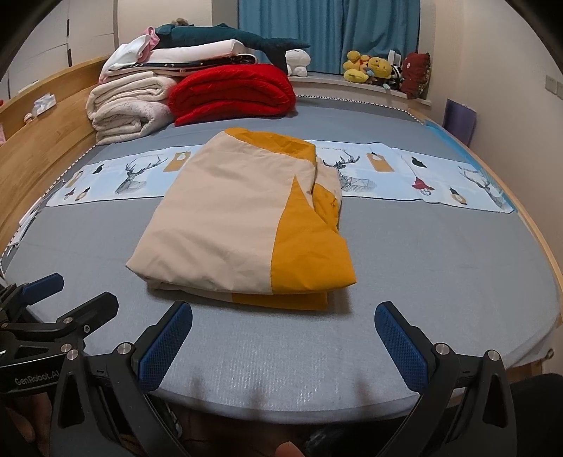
Please give distance of the surface at (346,168) from the surface at (300,97). Reply in plain English. As the crow flies, the surface at (346,168) to the surface at (300,97) is 0.972 m.
What distance is the surface at (210,180) from the camera at? Reply in plain English. The distance between the lens and the surface at (210,180) is 0.366 m.
which is nearer, the surface at (300,97) or the surface at (273,117)
Reply in plain English. Of the surface at (300,97) and the surface at (273,117), the shallower in depth is the surface at (273,117).
How far would I have to move to get from the surface at (191,71) to the surface at (345,237) in a straight line? Reply in plain English. The distance from the surface at (191,71) to the surface at (345,237) is 1.034 m.
depth from camera for the surface at (346,168)
Reply in plain English. The image puts the surface at (346,168) at a depth of 0.533 m.
Along the viewing direction, how far away is the surface at (191,71)? Reply in plain English. Relative to the camera, the surface at (191,71) sits at a depth of 0.745 m.
What's the z-distance of the surface at (315,73) from the camera? Reply in plain English. The surface at (315,73) sits 1.439 m from the camera.
Need depth of the surface at (345,237) from the camera. Reply in plain English. From the look of it, the surface at (345,237) is 0.367 m from the camera.
